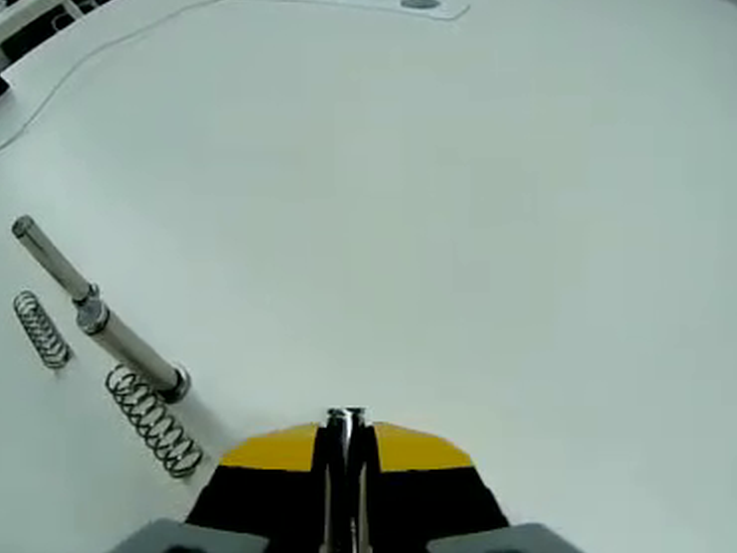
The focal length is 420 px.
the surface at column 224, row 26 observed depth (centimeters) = 37
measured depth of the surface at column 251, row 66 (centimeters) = 30
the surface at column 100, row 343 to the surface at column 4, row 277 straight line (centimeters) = 17
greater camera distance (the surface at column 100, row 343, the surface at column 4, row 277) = surface at column 4, row 277
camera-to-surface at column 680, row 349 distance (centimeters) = 14
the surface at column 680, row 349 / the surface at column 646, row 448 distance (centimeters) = 5
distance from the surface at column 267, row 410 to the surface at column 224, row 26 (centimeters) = 40
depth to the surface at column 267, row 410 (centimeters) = 15
